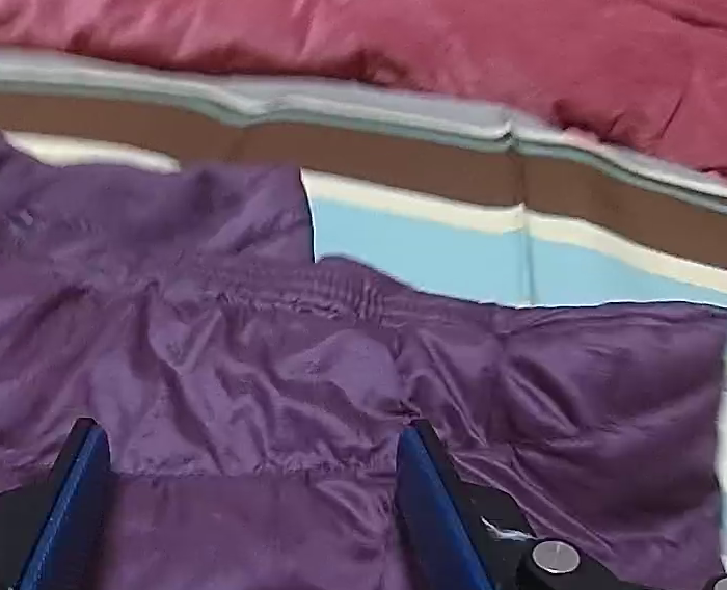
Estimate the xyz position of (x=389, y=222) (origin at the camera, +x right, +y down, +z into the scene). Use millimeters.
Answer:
(11, -30, 265)

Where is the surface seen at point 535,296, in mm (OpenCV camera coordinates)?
(68, 1, 244)

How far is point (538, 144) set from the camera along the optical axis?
1.031 ft

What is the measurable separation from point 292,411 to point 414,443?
0.031 metres

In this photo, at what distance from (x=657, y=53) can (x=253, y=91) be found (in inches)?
13.80

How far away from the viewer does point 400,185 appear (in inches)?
11.18

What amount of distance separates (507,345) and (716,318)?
5.5 cm

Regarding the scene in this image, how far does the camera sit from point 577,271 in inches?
10.13

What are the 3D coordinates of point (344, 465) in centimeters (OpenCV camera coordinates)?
(-0.3, 3.4, 12.6)

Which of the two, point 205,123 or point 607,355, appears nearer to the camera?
point 607,355

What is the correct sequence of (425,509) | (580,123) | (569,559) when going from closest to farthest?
1. (569,559)
2. (425,509)
3. (580,123)

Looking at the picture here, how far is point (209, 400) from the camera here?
0.130 metres

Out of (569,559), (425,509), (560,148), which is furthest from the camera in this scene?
(560,148)

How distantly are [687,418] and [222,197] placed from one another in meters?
0.177

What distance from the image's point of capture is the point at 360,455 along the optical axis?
12.8 cm

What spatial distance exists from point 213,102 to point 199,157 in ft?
0.176

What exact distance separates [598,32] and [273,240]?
39.0 centimetres

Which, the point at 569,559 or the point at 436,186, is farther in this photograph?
the point at 436,186

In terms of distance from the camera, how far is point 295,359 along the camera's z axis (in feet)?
0.454

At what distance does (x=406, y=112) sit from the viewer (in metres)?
0.334

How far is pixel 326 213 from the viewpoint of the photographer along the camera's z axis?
0.268 metres

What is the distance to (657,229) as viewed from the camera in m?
0.287

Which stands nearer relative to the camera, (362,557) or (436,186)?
(362,557)
